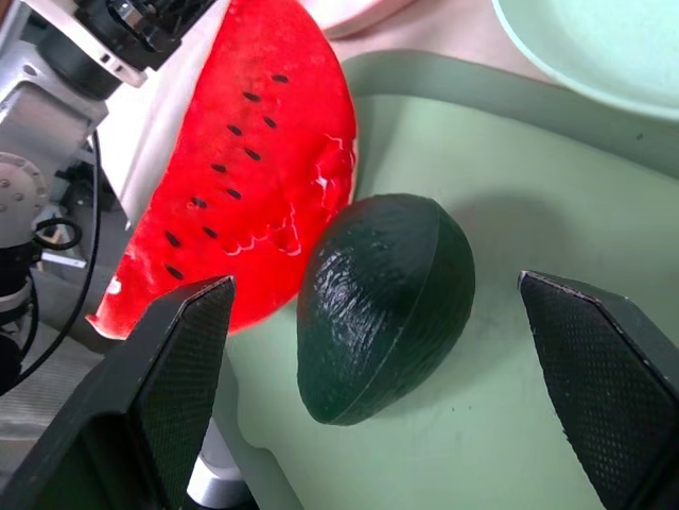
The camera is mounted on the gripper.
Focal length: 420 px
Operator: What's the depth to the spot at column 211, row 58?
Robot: 16.2 centimeters.
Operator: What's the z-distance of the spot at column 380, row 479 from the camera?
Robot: 15.8 centimeters.
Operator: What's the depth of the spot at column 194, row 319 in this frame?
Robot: 7.6 centimeters.
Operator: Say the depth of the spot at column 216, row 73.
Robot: 16.2 centimeters.
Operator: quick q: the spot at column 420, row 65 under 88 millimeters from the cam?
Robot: Nope.
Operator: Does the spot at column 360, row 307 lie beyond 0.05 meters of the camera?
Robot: Yep.
